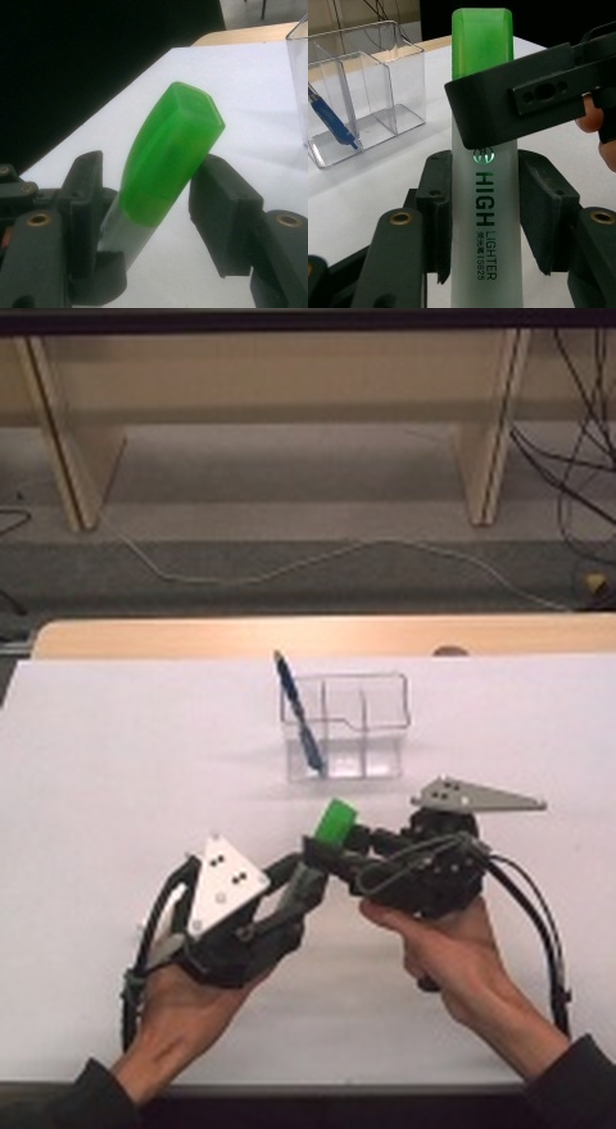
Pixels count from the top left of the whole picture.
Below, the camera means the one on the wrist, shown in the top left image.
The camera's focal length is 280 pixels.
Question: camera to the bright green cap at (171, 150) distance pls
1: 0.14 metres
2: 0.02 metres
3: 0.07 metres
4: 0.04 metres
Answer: 3

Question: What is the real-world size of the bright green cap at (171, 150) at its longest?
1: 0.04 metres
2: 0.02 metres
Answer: 1

